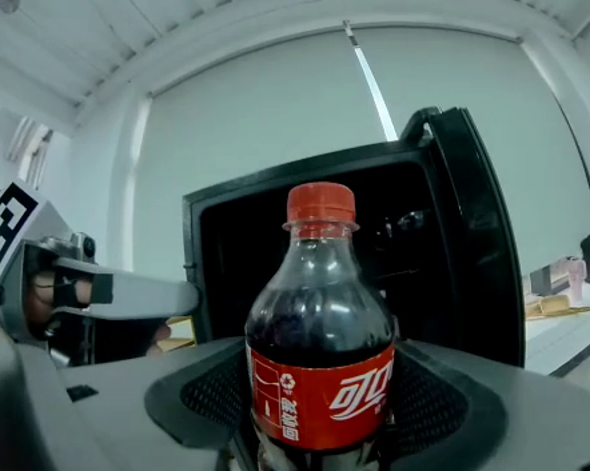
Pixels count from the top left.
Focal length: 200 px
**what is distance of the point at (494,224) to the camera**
13.8 centimetres.

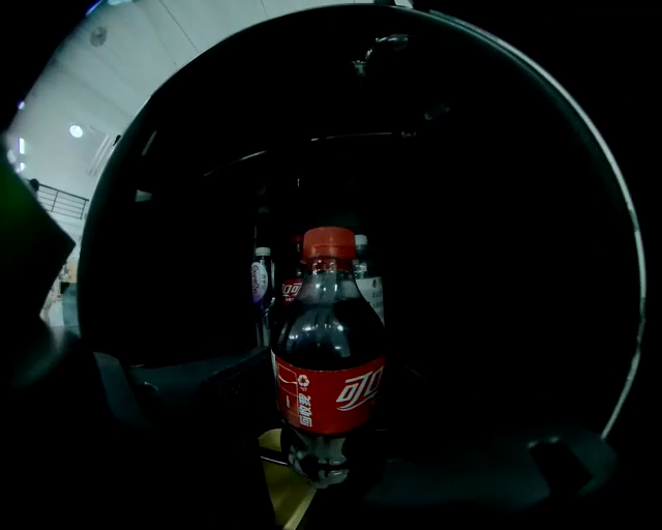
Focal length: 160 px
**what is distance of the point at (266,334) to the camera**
28.6 centimetres.

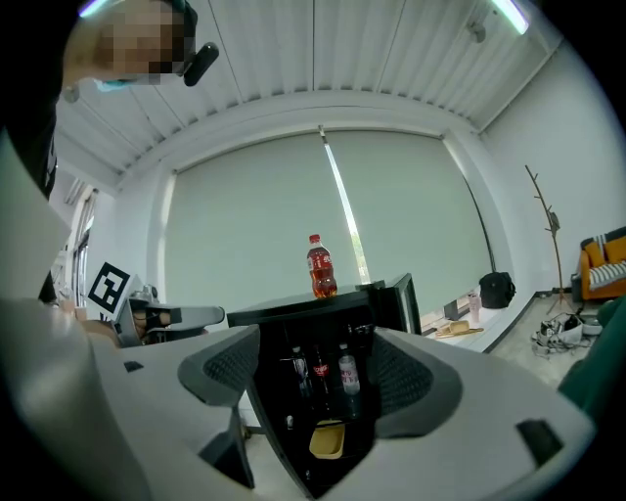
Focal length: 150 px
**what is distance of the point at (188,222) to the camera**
113.4 centimetres.

